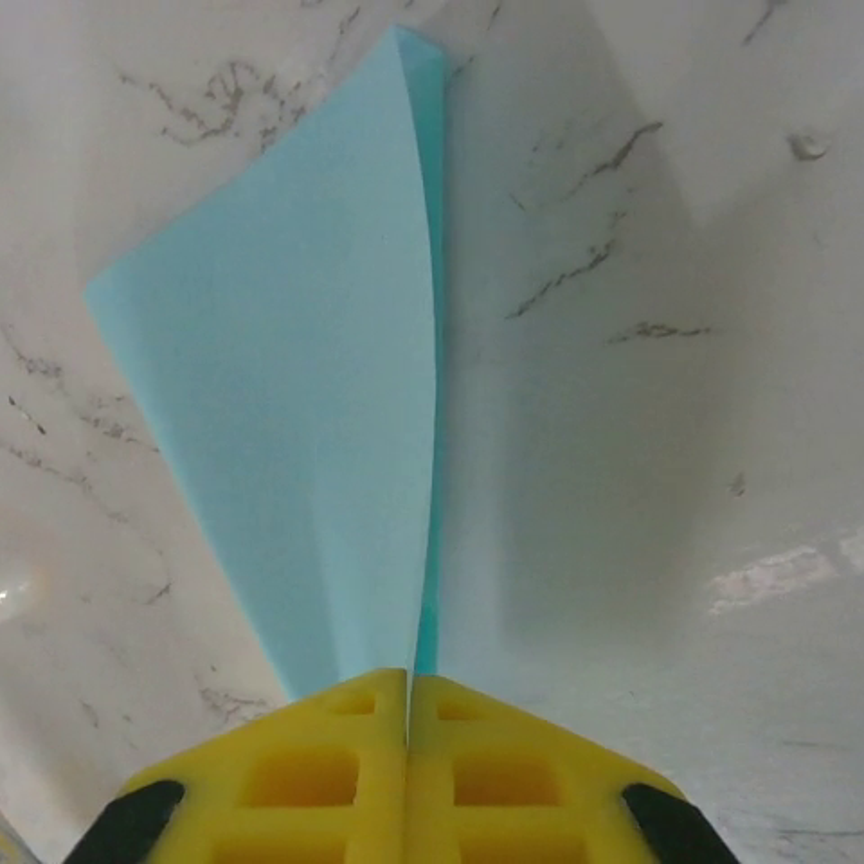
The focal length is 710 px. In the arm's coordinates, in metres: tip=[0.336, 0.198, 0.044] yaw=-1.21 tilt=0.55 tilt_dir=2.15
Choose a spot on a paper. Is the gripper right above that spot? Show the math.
Paper: at (312, 395)
Going straight down, the gripper lands at: (508, 569)
Error right in the picture ≈ -0.035 m
Error up in the picture ≈ 0.025 m
Picture right, in the arm's axes = (cos(yaw), sin(yaw)) = (cos(-1.21), sin(-1.21)) = (0.353, -0.936)
Picture up, in the arm's axes = (-sin(yaw), cos(yaw)) = (0.936, 0.353)
Move = error right · picture right + error up · picture up = -0.035 · (0.353, -0.936) + 0.025 · (0.936, 0.353) = (0.011, 0.042) m
Target = tip + move = (0.336, 0.198) + (0.011, 0.042) = (0.347, 0.240) m
Distance to move = √(0.011² + 0.042²) = 0.043 m
Lined up (within 0.02 m)? 0.043 ≥ 0.02, so no
